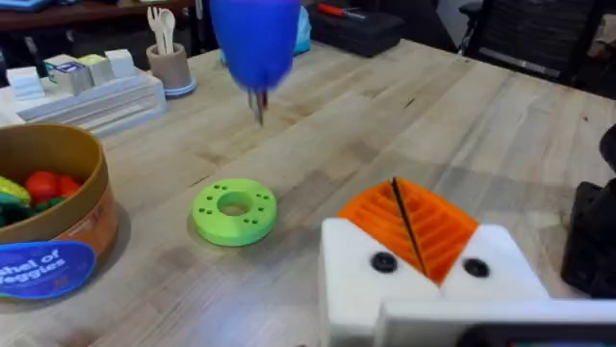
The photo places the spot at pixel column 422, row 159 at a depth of 50.0cm.
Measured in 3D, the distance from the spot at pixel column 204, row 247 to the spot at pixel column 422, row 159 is 32.1cm.
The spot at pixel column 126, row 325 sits 28.3cm from the camera.
